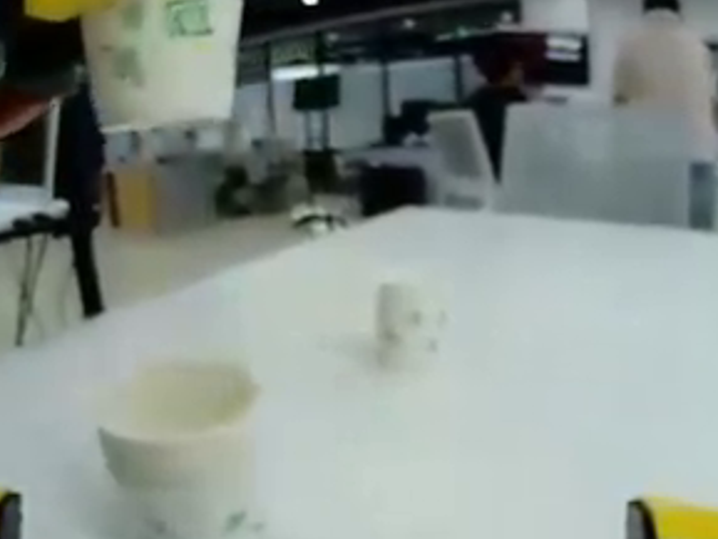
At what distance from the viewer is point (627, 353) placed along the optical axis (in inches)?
17.95

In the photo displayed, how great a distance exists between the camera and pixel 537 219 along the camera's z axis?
1114 mm

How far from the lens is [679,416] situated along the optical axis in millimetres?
343

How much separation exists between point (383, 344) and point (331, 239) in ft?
1.855

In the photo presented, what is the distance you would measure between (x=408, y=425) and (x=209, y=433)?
218mm

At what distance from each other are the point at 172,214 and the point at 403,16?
329.2 centimetres

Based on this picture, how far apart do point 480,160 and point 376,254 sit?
1.435 m

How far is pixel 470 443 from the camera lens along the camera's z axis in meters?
0.346

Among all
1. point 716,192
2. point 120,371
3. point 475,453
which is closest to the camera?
point 475,453

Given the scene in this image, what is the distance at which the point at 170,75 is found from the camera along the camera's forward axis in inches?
6.38

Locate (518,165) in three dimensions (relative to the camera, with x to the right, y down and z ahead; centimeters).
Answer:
(37.2, -24.1, 117.5)

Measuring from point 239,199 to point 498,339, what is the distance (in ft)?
18.182

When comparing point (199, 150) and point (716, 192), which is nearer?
point (716, 192)

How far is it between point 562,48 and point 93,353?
3053mm

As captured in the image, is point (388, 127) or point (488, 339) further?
point (388, 127)

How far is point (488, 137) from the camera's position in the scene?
2.156 meters

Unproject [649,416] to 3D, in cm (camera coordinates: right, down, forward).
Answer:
(22.5, 11.1, 35.1)

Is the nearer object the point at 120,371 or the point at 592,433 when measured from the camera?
the point at 592,433

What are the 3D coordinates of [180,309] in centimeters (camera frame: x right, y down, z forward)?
(-22.6, 5.1, 64.1)

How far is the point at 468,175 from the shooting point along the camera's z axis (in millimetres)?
2307

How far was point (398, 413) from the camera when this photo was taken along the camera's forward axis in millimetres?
390

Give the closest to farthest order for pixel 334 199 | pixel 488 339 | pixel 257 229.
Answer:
pixel 488 339 → pixel 257 229 → pixel 334 199

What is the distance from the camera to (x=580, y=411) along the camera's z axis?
0.373 meters
